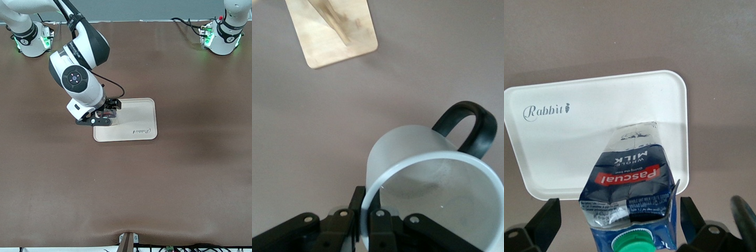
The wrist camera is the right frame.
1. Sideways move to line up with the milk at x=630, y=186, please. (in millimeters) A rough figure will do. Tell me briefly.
Roughly 8 mm right for the milk at x=630, y=186.
